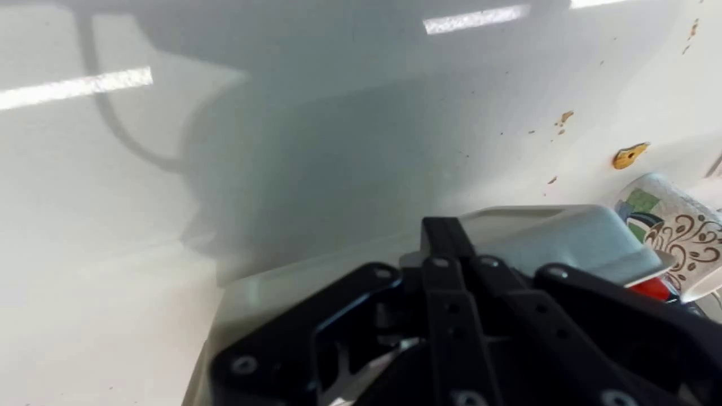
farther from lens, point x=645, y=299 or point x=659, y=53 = Point x=659, y=53.
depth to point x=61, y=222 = 0.22 meters.
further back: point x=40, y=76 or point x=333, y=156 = Point x=333, y=156.
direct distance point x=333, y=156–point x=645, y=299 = 0.19 meters.
